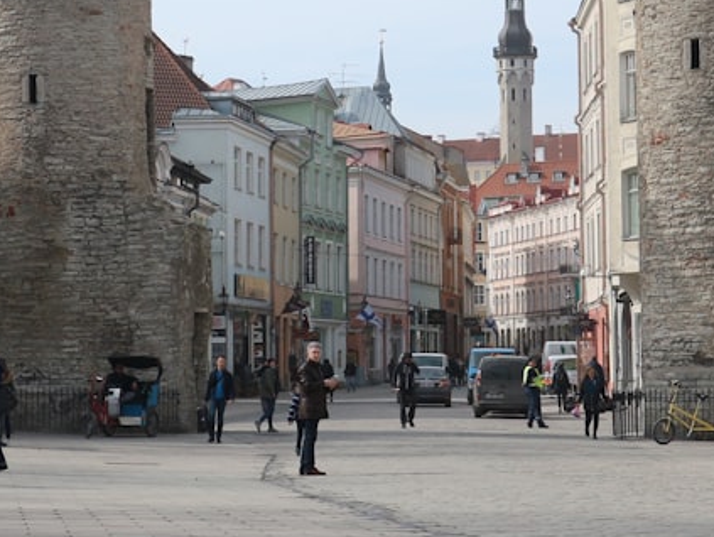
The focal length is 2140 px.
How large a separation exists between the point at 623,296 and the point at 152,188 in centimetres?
1518

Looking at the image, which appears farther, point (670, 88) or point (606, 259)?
point (606, 259)

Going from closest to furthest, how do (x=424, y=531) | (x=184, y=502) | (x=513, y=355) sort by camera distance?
(x=424, y=531), (x=184, y=502), (x=513, y=355)

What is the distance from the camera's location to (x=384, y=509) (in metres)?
21.1

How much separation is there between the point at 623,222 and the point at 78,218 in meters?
18.5

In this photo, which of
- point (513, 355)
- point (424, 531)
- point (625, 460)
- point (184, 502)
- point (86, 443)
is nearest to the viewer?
point (424, 531)

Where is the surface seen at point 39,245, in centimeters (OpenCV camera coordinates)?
(-674, -48, 4545)

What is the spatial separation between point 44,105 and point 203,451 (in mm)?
11689

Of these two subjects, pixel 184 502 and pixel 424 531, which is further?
pixel 184 502

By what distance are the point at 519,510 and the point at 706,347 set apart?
22039 mm

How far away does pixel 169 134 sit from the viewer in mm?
73956

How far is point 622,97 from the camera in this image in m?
60.3

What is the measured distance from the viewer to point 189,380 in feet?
158

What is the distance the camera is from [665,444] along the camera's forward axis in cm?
3865

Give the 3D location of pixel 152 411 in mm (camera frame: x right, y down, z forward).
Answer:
(-4173, 2907, 43950)

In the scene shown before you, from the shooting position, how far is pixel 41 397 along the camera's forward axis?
45249mm

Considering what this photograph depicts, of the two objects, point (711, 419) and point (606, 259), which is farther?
point (606, 259)

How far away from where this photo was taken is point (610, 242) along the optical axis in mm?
59751

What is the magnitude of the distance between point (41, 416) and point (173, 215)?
5.08 m

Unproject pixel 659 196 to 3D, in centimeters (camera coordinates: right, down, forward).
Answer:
(599, -143, 4273)

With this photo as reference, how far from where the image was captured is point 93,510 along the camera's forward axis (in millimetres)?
20497

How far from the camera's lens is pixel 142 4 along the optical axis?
46.4 metres

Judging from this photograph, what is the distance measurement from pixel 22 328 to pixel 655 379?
524 inches
